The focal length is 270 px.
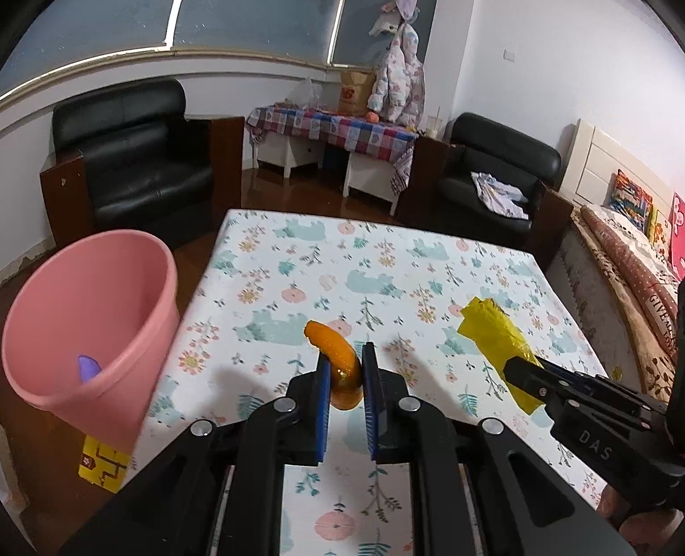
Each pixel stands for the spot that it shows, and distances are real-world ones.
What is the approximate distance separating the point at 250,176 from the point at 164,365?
1.986 meters

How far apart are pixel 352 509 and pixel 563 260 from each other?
1.354 meters

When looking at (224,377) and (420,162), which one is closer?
(224,377)

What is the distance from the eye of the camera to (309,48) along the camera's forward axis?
172.8 centimetres

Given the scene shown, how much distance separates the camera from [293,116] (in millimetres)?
1605

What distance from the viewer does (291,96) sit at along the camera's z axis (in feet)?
5.607

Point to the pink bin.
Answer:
[91,318]

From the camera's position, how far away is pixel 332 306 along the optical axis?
0.865ft

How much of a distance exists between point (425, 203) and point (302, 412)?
1477 mm

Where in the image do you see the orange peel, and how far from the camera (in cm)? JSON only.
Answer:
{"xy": [341, 367], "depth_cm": 10.6}

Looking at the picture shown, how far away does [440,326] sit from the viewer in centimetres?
26.6

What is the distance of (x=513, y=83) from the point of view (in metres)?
1.268

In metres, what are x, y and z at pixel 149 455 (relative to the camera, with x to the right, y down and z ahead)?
(-0.124, 0.112, 0.113)

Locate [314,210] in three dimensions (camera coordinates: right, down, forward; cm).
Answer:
(-16.5, -39.3, 154.5)

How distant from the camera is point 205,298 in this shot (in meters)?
0.231

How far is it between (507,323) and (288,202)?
5.131 feet

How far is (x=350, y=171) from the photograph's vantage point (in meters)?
1.659

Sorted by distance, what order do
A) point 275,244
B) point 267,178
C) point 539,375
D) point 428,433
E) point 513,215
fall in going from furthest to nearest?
1. point 267,178
2. point 513,215
3. point 275,244
4. point 539,375
5. point 428,433

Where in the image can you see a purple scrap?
(87, 368)

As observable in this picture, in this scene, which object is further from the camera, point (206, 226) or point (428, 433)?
point (206, 226)
